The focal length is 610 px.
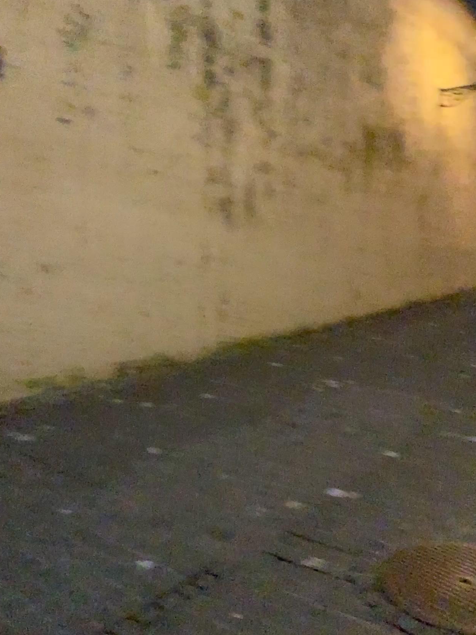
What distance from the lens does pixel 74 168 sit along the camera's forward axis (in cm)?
488

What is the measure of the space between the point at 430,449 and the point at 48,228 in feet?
10.8

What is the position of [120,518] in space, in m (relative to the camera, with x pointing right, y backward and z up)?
(-0.59, -3.09, -1.01)

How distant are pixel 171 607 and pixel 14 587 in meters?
0.65

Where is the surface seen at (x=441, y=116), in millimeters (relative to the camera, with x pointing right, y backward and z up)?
(1352, -4053, 1333)

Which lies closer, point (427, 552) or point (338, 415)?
point (427, 552)

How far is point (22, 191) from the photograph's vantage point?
4634mm

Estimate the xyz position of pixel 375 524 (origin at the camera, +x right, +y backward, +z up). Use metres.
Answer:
(0.70, -3.13, -1.06)

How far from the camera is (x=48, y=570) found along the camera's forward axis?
260 centimetres

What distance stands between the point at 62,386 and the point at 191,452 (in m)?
1.49

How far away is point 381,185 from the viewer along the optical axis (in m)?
4.50

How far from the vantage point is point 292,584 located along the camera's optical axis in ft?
8.44

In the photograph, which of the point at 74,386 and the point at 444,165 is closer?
the point at 444,165

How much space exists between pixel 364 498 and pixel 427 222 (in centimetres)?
172

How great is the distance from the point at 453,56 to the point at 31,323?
3669 millimetres

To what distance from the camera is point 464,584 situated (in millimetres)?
2611

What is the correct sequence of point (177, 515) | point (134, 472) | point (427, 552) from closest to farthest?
point (427, 552), point (177, 515), point (134, 472)

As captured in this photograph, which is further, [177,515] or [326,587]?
[177,515]

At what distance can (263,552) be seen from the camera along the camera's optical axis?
2.84m

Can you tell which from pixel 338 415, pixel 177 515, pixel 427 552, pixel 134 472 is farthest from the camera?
pixel 338 415

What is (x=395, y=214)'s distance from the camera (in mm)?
4310

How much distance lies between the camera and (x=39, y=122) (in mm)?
4690

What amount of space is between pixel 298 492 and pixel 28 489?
150 centimetres
